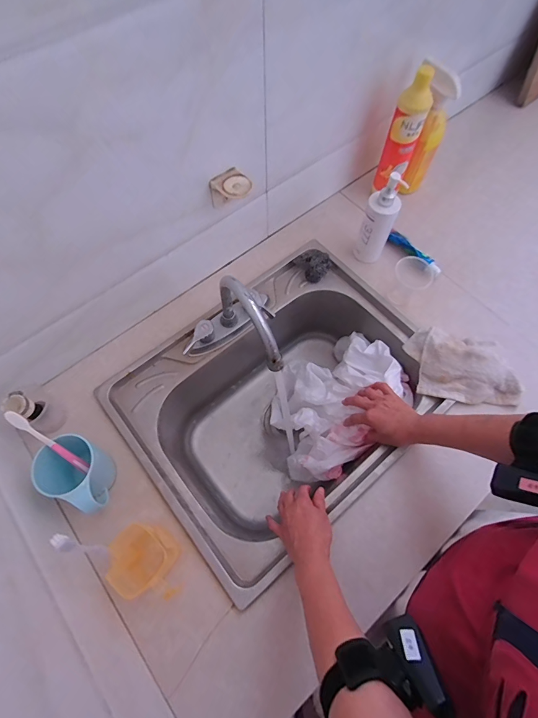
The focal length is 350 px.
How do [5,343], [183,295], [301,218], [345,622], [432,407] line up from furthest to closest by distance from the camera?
1. [301,218]
2. [183,295]
3. [432,407]
4. [5,343]
5. [345,622]

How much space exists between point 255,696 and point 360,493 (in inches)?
11.37

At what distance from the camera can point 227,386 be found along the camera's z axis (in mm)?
797

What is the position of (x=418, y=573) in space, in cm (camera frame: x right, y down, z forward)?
(21.5, 30.8, 50.7)

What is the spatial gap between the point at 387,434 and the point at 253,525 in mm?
325

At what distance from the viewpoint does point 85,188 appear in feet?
1.392

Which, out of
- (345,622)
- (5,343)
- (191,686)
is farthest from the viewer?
(5,343)

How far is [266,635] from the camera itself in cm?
47.4

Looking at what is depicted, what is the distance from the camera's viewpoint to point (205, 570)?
50.6 centimetres

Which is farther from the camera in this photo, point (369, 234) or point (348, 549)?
point (369, 234)

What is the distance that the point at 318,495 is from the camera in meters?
0.544

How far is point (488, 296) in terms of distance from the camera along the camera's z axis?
27.51 inches

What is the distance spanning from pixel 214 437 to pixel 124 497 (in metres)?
0.230

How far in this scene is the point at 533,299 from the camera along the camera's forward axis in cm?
69.6

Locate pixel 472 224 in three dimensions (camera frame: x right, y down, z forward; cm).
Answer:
(44.8, -29.7, 77.6)

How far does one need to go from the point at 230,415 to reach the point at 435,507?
429 millimetres

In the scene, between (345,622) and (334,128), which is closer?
(345,622)

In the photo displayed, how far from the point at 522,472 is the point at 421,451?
7.74 inches

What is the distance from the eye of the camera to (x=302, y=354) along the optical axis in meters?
0.845

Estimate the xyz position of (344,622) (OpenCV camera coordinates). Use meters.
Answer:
(0.075, 0.261, 0.349)

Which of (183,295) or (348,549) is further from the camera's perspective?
(183,295)

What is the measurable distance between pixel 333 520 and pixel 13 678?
38.4 centimetres

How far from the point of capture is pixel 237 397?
0.796m
